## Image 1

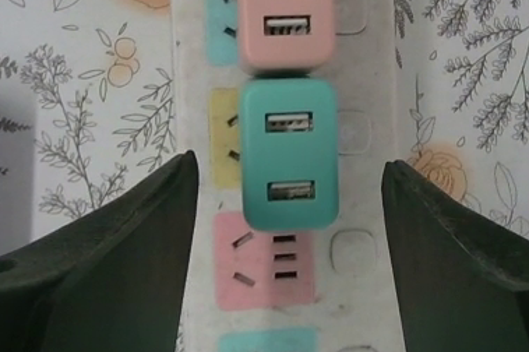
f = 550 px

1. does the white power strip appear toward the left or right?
right
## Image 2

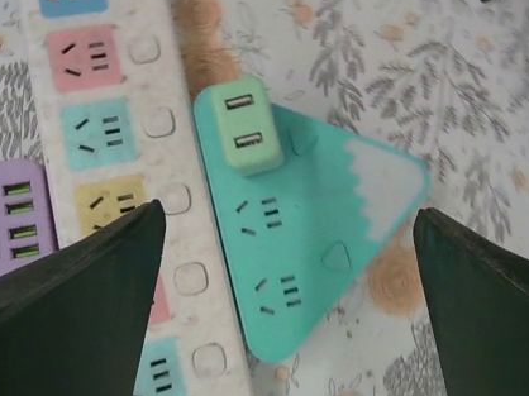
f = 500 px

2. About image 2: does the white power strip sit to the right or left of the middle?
left
